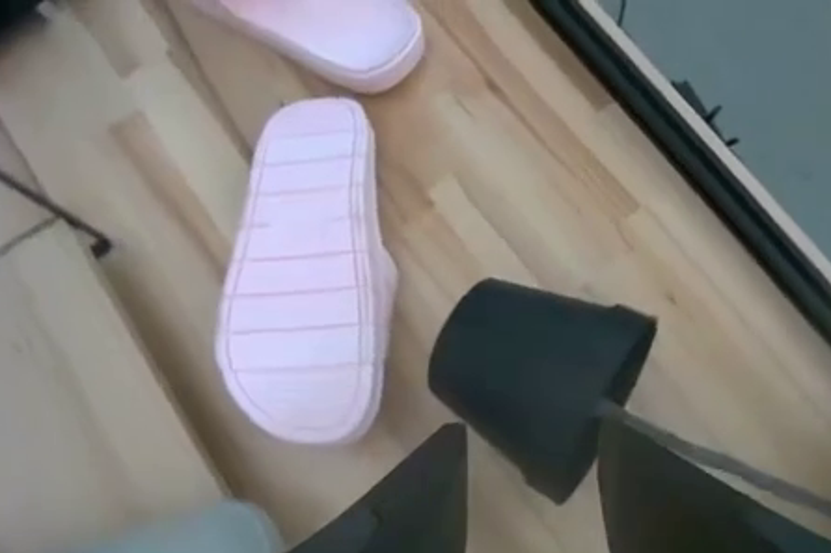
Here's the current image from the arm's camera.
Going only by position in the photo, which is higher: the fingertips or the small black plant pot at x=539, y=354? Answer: the small black plant pot at x=539, y=354
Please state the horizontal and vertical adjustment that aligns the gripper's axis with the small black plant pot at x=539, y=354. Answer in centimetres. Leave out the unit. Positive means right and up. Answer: [1.8, -6.1]
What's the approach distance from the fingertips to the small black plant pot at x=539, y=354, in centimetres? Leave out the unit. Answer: 19.4
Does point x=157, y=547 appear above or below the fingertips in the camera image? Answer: below
